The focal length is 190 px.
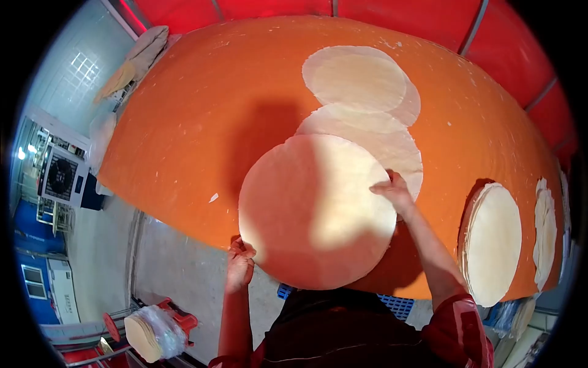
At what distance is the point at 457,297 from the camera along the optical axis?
0.18 metres

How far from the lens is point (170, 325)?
1065 millimetres

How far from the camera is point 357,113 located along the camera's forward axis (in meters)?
0.50

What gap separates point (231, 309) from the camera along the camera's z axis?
316mm

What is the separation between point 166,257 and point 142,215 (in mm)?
657

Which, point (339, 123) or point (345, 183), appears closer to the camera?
point (345, 183)

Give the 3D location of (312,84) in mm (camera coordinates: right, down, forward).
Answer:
(51, -370, 534)

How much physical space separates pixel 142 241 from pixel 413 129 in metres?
2.50

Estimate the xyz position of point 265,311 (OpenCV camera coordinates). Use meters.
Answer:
(-0.245, 0.885, 1.267)

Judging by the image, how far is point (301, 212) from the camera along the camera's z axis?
441 mm

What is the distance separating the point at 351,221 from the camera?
422mm

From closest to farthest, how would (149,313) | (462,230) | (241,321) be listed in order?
(241,321)
(462,230)
(149,313)

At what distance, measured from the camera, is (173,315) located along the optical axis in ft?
4.00

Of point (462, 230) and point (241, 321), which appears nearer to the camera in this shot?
point (241, 321)

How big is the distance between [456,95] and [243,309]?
1071mm

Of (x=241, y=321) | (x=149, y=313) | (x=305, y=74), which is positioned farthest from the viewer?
(x=149, y=313)

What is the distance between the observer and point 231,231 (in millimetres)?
474

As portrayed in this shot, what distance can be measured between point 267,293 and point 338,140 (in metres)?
1.21

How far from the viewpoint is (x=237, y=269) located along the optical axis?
35.1 cm

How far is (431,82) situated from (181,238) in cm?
204.1

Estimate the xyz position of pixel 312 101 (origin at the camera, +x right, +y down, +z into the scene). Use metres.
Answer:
(0.047, -0.296, 0.520)

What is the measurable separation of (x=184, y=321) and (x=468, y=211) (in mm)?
2111

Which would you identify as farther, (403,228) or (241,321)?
(403,228)
